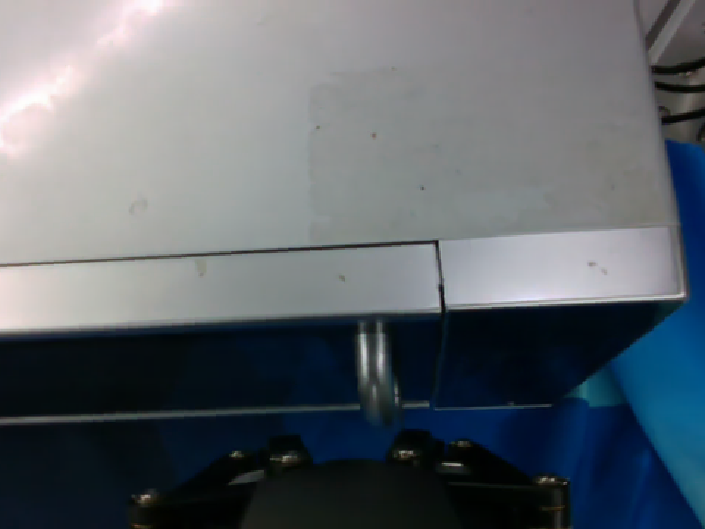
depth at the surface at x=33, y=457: 0.479 metres
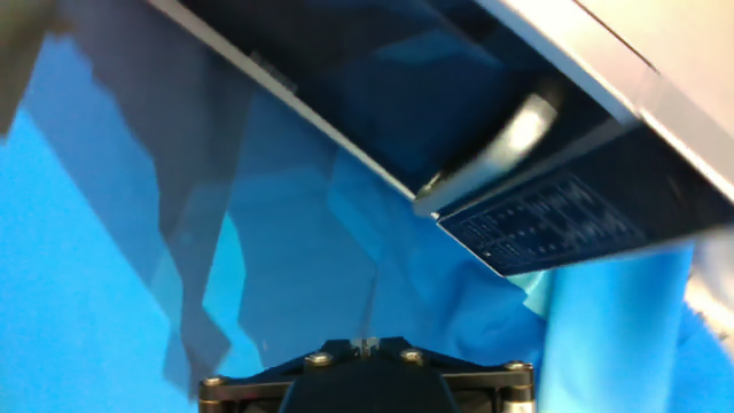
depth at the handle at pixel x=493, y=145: 0.275 metres
